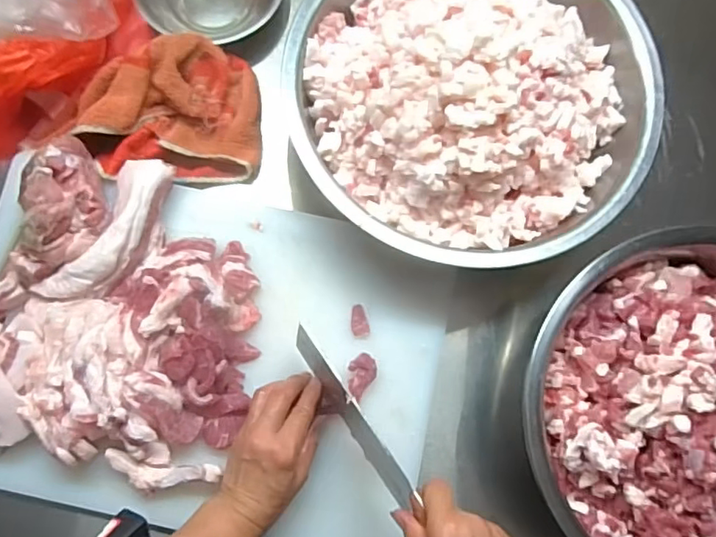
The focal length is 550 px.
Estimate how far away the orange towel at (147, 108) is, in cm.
58.4
